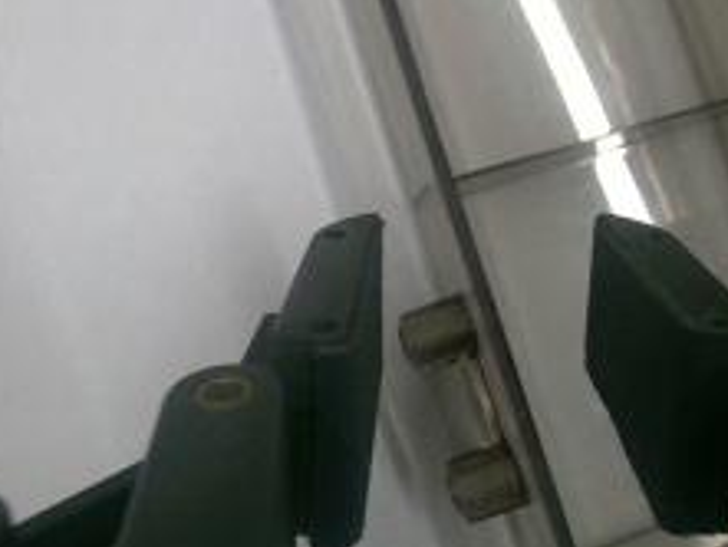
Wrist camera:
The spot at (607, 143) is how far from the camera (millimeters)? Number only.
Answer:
141
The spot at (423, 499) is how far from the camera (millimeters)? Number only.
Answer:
131
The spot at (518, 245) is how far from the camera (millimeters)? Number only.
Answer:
137
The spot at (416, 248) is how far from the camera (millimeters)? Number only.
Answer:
134
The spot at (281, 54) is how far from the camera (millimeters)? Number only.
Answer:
134
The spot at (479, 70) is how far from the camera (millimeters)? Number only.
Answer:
139
